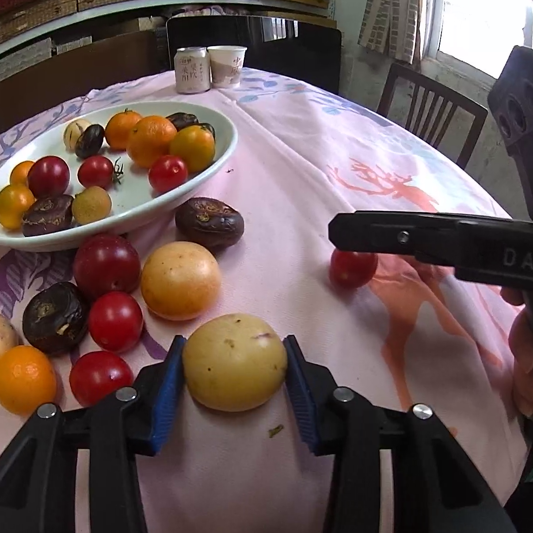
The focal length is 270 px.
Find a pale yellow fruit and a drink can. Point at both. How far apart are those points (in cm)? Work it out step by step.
Pale yellow fruit: pixel (235, 360), depth ≈ 9.3 cm
Drink can: pixel (192, 70), depth ≈ 37.5 cm
Gap across the image ≈ 39.8 cm
Depth gap = 37.5 - 9.3 = 28.2 cm
Distance = sqrt(gap across the image^2 + depth gap^2) = sqrt(39.8^2 + 28.2^2) = 48.8 cm
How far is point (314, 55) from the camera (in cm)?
104.4
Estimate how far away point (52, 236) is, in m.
0.128
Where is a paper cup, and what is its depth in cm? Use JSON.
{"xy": [227, 65], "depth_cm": 38.5}
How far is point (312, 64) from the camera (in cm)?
108.3
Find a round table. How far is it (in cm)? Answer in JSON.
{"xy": [325, 131], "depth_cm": 27.9}
